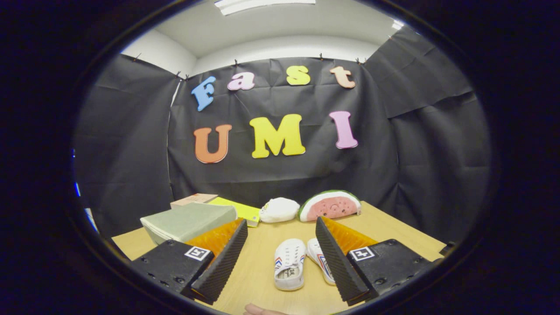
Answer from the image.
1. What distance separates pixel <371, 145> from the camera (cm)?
85.1 cm
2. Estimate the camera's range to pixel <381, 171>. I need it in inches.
32.6 in
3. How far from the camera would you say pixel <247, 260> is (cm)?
26.9 cm
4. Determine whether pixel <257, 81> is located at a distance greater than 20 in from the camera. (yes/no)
yes
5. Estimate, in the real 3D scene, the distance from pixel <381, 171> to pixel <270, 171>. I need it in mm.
776 mm
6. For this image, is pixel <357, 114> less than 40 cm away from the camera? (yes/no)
no
